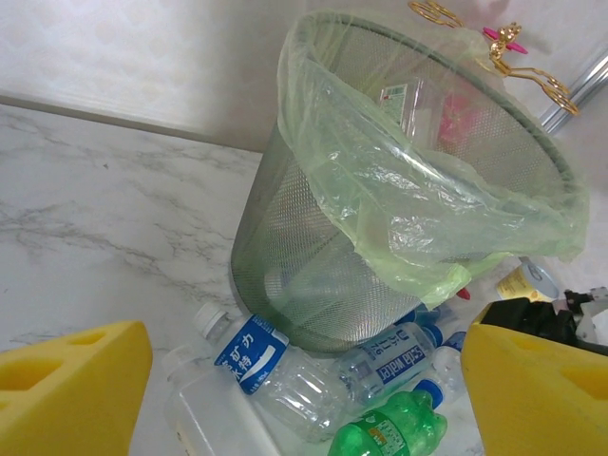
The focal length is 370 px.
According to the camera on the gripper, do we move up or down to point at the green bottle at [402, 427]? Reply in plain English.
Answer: It has to go down to point at the green bottle at [402, 427].
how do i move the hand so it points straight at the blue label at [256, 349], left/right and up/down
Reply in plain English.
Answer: 45 millimetres to the left and 189 millimetres down should do it.
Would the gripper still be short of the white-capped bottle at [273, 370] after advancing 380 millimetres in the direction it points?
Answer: No.
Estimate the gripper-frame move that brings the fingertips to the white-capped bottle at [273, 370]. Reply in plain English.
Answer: The TCP reaches the white-capped bottle at [273, 370] after a tool-frame translation of 31 millimetres to the left, 206 millimetres down and 158 millimetres forward.
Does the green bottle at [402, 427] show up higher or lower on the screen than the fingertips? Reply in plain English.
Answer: The green bottle at [402, 427] is lower in the frame.
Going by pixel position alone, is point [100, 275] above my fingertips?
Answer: Yes.
